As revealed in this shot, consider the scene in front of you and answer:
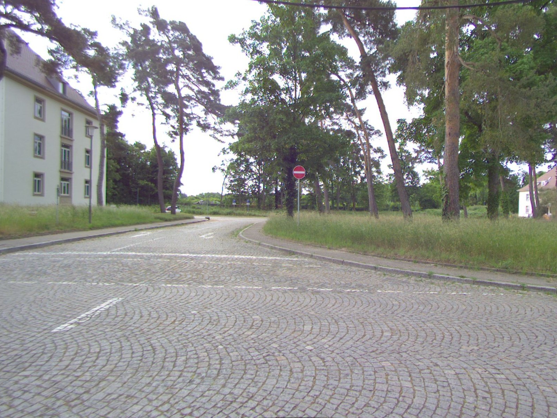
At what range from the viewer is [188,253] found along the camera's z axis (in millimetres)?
10900

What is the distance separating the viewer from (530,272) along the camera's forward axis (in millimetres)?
8137

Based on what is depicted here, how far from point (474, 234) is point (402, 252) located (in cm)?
210

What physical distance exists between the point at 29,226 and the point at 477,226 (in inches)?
699

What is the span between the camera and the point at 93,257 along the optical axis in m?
9.62

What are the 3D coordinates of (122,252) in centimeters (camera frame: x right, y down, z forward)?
(-476, 128, 1081)

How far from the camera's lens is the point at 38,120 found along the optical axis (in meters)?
34.7

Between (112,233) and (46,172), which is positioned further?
(46,172)

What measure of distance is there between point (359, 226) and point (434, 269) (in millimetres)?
4459

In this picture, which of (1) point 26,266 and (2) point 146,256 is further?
(2) point 146,256

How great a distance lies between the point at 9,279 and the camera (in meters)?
6.88

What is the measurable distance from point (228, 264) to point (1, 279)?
4.51 meters

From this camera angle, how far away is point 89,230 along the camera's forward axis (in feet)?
57.9

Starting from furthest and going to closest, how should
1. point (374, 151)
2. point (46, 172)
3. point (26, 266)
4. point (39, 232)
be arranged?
point (374, 151), point (46, 172), point (39, 232), point (26, 266)

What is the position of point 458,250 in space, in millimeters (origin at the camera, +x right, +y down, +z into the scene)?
(5242, 1156, 9624)

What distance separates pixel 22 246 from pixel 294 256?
9194mm

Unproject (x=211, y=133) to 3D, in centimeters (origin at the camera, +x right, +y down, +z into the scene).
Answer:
(-740, -802, 3865)

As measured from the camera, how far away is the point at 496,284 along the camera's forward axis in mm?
7472

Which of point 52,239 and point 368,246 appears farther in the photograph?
point 52,239

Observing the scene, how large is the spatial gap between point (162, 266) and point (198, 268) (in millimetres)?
864

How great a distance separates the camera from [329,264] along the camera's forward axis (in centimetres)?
982

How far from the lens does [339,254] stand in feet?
36.0

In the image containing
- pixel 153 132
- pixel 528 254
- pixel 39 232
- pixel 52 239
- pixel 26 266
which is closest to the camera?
pixel 26 266
